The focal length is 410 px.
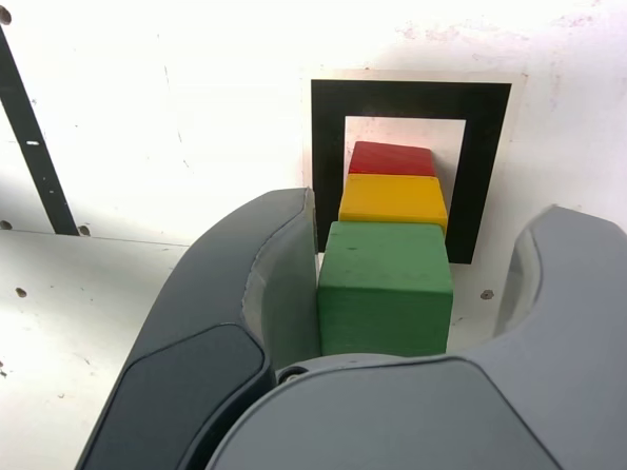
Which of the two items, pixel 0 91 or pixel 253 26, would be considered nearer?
pixel 253 26

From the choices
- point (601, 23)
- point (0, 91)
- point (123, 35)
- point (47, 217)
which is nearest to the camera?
point (601, 23)

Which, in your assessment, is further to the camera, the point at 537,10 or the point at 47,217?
the point at 47,217

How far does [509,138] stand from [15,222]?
332 mm

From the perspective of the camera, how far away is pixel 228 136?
0.234 metres

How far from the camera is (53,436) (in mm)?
456

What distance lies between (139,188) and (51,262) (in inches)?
4.48

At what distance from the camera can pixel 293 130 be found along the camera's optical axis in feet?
0.741

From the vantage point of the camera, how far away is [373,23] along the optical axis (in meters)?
0.192

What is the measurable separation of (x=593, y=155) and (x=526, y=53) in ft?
0.213

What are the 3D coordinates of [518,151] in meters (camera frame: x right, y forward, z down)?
(0.107, 0.213, -0.044)

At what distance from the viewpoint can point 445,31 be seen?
0.189 metres

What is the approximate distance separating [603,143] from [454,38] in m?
0.092

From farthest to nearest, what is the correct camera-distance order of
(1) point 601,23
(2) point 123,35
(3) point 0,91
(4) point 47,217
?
(4) point 47,217, (3) point 0,91, (2) point 123,35, (1) point 601,23

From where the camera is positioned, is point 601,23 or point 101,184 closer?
point 601,23

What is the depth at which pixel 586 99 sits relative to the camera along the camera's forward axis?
0.195 m

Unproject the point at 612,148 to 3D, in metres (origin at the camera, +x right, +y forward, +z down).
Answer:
(0.150, 0.205, -0.044)

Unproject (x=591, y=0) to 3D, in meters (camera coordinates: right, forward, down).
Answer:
(0.119, 0.175, -0.100)

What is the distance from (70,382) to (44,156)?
241mm

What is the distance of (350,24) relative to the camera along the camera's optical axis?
0.194 metres

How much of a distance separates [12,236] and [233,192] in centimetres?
18.6

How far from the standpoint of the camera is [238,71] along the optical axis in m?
0.214

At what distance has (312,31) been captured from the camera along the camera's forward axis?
0.650 ft
